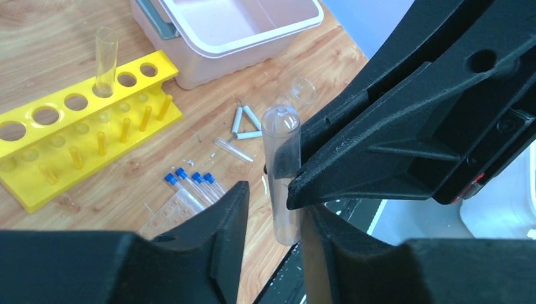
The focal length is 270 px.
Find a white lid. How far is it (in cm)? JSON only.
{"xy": [209, 50], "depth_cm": 34.9}
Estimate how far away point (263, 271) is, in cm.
44.4
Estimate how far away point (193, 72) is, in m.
0.413
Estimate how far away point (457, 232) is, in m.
0.756
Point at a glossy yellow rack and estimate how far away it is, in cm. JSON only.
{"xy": [60, 145], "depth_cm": 34.8}
